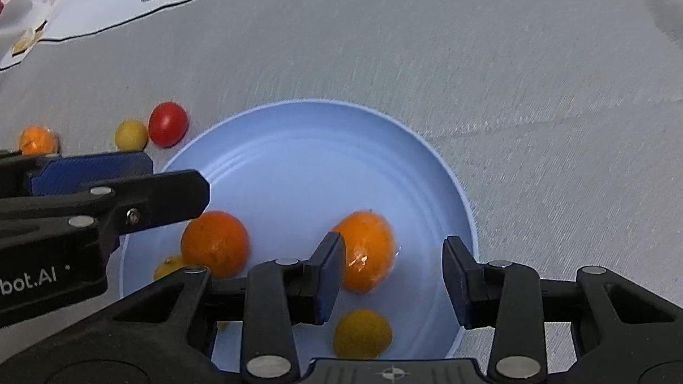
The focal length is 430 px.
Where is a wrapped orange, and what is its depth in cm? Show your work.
Location: (367, 252)
Endpoints: (359, 210), (373, 288)
Size in the image = sqrt((373 - 359)**2 + (288 - 210)**2) = 79 px
Actual size ~ 3.9 cm
Depth = focal length * actual size / size in the image = 430 * 3.9 / 79 = 21.2 cm
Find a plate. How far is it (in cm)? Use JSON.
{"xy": [308, 162], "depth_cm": 25.8}
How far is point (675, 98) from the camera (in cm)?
27.1
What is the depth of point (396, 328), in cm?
20.0
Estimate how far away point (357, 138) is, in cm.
25.6
